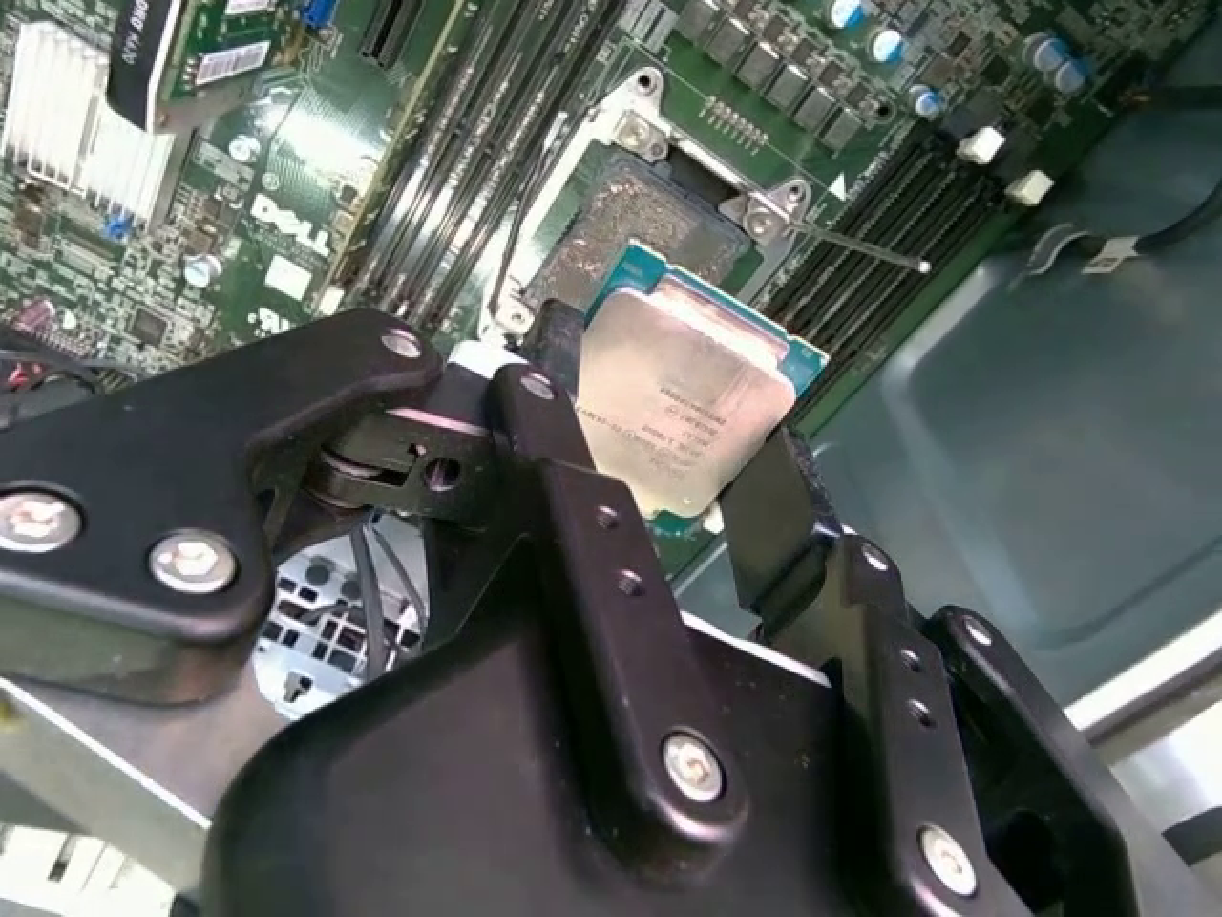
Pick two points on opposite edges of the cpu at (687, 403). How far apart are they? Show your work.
True size ≈ 4.2 cm
Edges: (581, 340), (759, 447)
Apparent size = sqrt((759 - 581)^2 + (447 - 340)^2) = 208 px
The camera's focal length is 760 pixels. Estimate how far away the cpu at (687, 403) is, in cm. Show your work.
Depth = focal length * true size / apparent size = 760 * 4.2 / 208 = 15.3 cm
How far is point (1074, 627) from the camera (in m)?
0.155
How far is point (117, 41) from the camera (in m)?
0.153
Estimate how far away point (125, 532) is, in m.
0.060
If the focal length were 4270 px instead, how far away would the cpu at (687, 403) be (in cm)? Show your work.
Depth = focal length * true size / apparent size = 4270 * 4.2 / 208 = 86.2 cm
